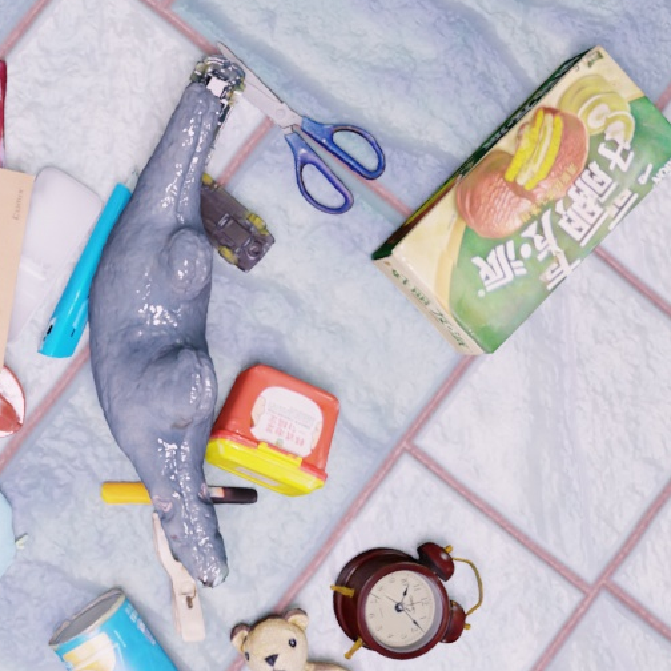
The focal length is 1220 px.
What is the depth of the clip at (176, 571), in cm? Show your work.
Edge pixels: (155, 511), (189, 642)
True size across the view: about 10.4 cm
Size in the image = sqrt((189 - 155)^2 + (642 - 511)^2) = 135 px
Distance = focal length * true size / size in the image = 1220 * 10.4 / 135 = 94.0 cm
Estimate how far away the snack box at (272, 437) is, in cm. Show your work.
Edge pixels: (211, 429), (326, 478)
True size across the view: about 9.5 cm
Size in the image = sqrt((326 - 211)^2 + (478 - 429)^2) = 125 px
Distance = focal length * true size / size in the image = 1220 * 9.5 / 125 = 92.7 cm
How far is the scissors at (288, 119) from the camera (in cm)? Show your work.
Edge pixels: (218, 52), (383, 151)
True size across the view: about 15.3 cm
Size in the image = sqrt((383 - 218)^2 + (151 - 52)^2) = 192 px
Distance = focal length * true size / size in the image = 1220 * 15.3 / 192 = 97.2 cm
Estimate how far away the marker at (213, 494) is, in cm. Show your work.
Edge pixels: (100, 492), (257, 497)
True size across the view: about 12.2 cm
Size in the image = sqrt((257 - 100)^2 + (497 - 492)^2) = 157 px
Distance = focal length * true size / size in the image = 1220 * 12.2 / 157 = 94.8 cm
